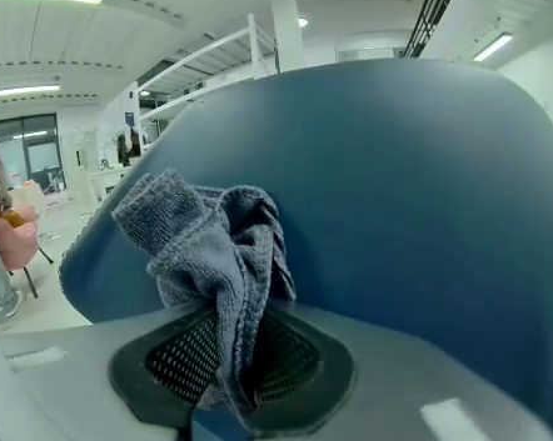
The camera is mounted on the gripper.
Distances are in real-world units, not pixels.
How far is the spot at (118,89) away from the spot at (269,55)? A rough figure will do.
Approximately 403 centimetres
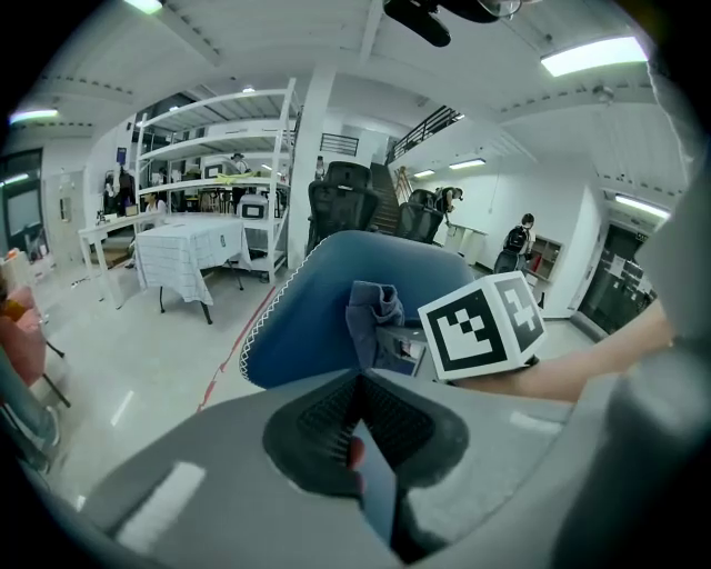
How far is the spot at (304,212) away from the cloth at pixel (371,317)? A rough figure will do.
Approximately 188 centimetres
